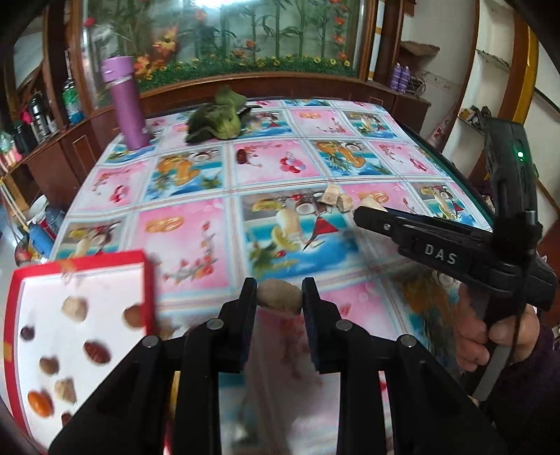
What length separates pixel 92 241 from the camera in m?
0.216

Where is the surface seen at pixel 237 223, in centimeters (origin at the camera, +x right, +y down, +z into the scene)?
(-4.7, -0.9, 24.8)

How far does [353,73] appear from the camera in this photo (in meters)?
1.095

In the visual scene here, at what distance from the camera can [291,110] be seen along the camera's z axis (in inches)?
18.64

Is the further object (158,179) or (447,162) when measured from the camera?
(447,162)

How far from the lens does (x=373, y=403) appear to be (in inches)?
1.59

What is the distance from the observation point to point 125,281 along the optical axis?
0.183 metres

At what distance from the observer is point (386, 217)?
0.152 metres

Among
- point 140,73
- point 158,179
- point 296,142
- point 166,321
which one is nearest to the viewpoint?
point 166,321

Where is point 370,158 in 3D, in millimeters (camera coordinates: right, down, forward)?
(175, -136, 364)

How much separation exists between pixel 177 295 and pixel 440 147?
158.0 centimetres

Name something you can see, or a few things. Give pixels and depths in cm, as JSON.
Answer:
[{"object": "purple bottle", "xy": [126, 102], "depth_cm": 29.1}, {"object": "leafy green vegetable", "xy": [219, 117], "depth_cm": 33.2}, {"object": "red-rimmed white tray", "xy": [149, 280], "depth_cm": 17.9}]

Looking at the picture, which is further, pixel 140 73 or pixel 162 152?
pixel 140 73

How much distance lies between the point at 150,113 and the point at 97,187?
0.967 meters

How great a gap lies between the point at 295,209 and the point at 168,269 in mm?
164

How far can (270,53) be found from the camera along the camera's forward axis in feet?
3.099

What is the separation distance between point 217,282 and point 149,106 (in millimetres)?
1220

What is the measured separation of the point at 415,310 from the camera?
0.181 m
